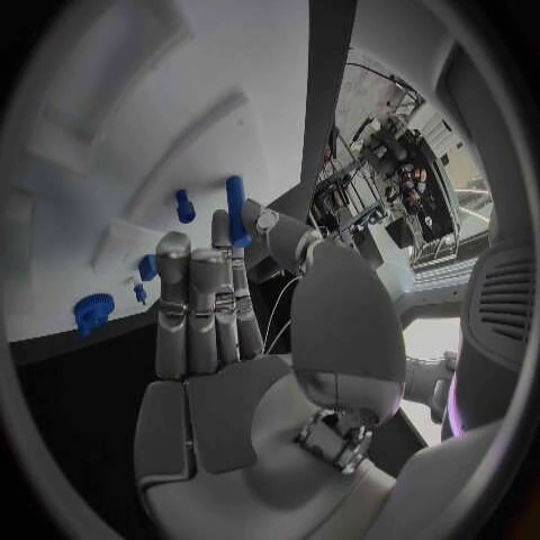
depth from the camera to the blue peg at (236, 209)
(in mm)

~118 millimeters

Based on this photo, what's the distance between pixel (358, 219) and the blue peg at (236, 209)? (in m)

~1.351 meters

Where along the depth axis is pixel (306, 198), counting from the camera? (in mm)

~305 millimeters

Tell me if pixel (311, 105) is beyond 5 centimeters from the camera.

Yes

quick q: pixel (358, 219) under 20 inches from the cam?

No

